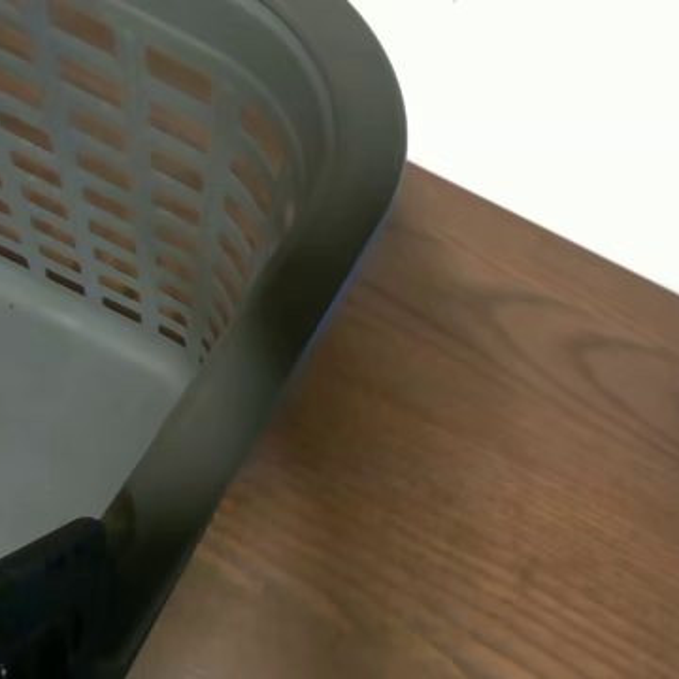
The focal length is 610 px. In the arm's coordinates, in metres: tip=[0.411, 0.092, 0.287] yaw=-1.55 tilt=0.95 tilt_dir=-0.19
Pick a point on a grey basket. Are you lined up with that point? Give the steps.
Grey basket: at (97, 172)
Spot straight below the gripper: (247, 619)
Error right in the picture ≈ -0.095 m
Error up in the picture ≈ 0.167 m
Picture right, in the arm's axes = (cos(yaw), sin(yaw)) = (cos(-1.55), sin(-1.55)) = (0.021, -1.000)
Picture up, in the arm's axes = (-sin(yaw), cos(yaw)) = (1.000, 0.021)
Move = error right × picture right + error up × picture up = -0.095 × (0.021, -1.000) + 0.167 × (1.000, 0.021) = (0.165, 0.099) m
New position = tip + move = (0.411, 0.092) + (0.165, 0.099) = (0.576, 0.191) m
Distance to move = √(0.165² + 0.099²) = 0.192 m
Lined up (within 0.02 m)? 0.192 ≥ 0.02, so no
